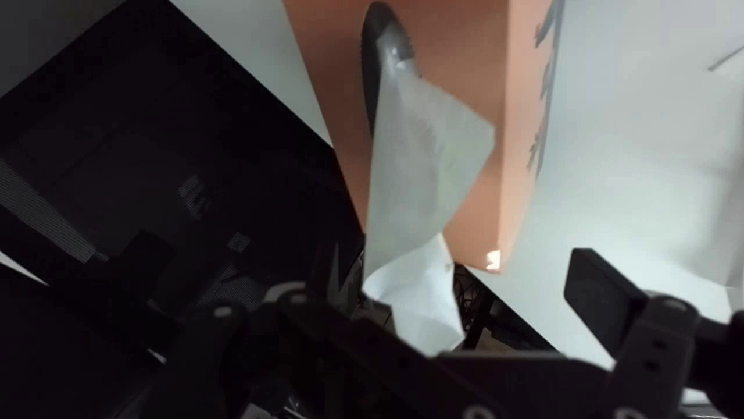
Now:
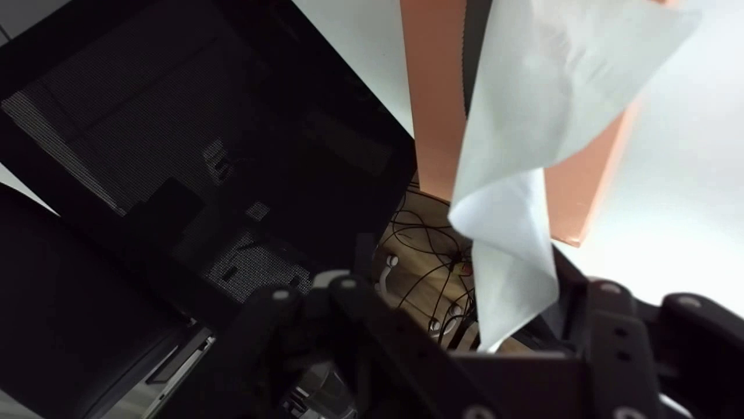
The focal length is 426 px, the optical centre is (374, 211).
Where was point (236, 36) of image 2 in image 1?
[202, 80]
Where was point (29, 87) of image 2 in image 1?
[7, 147]
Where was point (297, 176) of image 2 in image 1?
[271, 205]
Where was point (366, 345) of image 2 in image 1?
on the gripper
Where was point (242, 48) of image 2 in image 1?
[208, 91]
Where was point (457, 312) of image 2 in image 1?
hidden
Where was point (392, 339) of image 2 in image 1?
on the gripper
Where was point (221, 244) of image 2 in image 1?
[205, 278]
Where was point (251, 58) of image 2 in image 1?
[217, 99]
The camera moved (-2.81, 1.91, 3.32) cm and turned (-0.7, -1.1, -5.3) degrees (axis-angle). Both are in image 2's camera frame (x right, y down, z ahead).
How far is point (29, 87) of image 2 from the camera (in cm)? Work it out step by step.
In image 1: (7, 147)
Lens distortion: small
With the camera's turn undone = (7, 147) rotated by (0.7, 1.1, 5.3) degrees = (28, 110)
Parallax in y = 110 − 87 = 23 px
Pixels from centre = 110 − 211 = -101 px
Depth = (focal length × move down − pixels from centre × move ahead) / parallax = (426 × 1.91 − (-101) × 3.32) / 23 = (813.66 − (-335.32)) / 23 = 1148.98 / 23 = 50.0 cm
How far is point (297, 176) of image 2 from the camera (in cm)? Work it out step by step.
In image 1: (271, 205)
Lens distortion: small
With the camera's turn undone = (271, 205) rotated by (0.7, 1.1, 5.3) degrees = (281, 191)
Parallax in x = 281 − 297 = -16 px
Pixels from centre = 281 − 374 = -93 px
Depth = (focal length × move right − pixels from centre × move ahead) / parallax = (426 × (-2.81) − (-93) × 3.32) / (-16) = (-1197.06 − (-308.76)) / (-16) = -888.3 / (-16) = 55.5 cm
